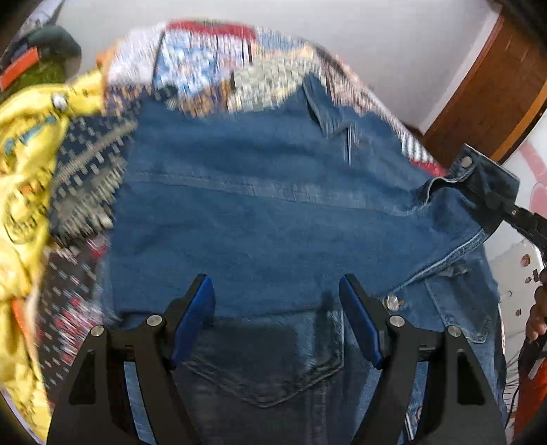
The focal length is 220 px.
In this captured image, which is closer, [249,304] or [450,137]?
[249,304]

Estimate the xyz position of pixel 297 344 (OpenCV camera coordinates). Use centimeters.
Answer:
(1.5, 8.1, 12.6)

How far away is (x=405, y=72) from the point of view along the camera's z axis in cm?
116.6

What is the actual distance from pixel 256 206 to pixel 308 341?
11.2 cm

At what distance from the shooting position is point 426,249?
201mm

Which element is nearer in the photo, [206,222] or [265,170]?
[206,222]

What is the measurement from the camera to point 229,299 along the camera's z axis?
139 mm

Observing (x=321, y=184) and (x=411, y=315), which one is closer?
(x=411, y=315)

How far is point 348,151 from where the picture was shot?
0.800ft

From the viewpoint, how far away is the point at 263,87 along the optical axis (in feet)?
1.029

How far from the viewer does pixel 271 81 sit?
0.320 meters

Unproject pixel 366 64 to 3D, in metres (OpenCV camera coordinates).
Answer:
(0.662, -1.140, 1.134)

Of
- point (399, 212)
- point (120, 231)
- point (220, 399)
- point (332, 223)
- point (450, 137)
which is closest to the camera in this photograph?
point (220, 399)

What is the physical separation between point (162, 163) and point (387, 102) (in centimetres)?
196.1

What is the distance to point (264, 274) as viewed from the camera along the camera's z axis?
151 mm

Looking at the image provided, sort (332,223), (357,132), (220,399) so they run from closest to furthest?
1. (220,399)
2. (332,223)
3. (357,132)

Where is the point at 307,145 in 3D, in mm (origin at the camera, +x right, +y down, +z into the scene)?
(37, -85, 224)

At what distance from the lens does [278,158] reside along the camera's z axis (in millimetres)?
204

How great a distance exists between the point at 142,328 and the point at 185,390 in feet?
0.246

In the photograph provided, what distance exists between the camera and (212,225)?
16.1 centimetres

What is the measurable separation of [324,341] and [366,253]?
0.280ft

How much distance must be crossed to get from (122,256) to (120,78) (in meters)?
0.370

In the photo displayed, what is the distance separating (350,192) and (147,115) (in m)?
0.224
